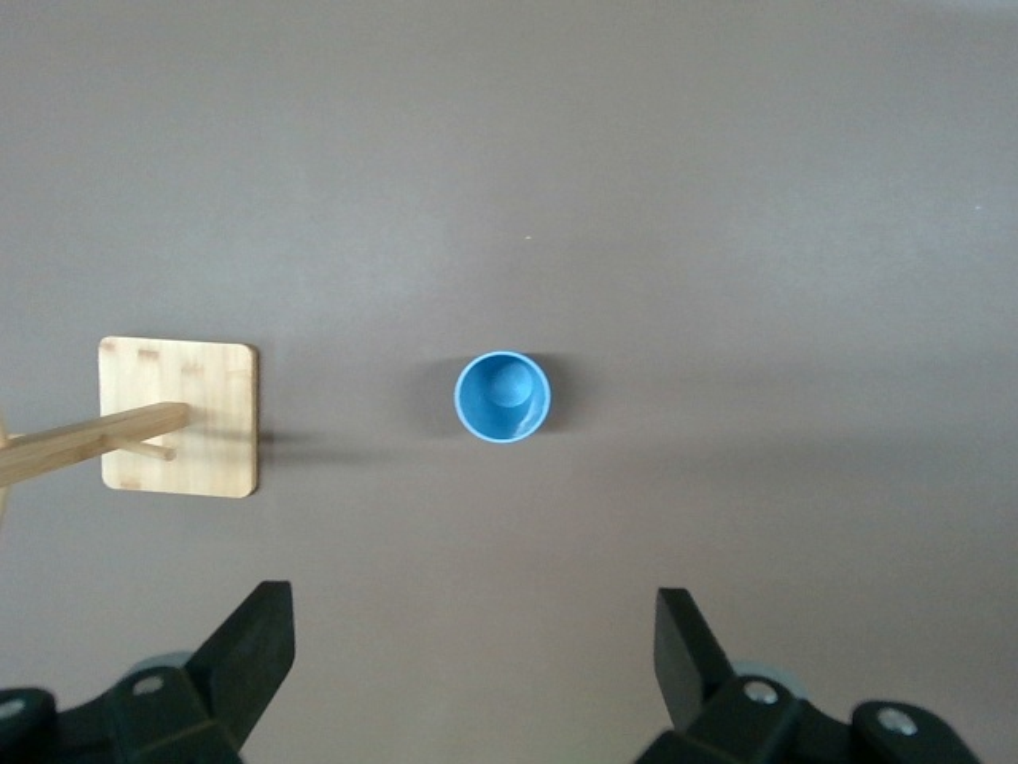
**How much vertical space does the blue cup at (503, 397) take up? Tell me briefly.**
The blue cup at (503, 397) rises 62mm from the table.

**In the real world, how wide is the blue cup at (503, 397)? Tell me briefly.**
The blue cup at (503, 397) measures 87mm across.

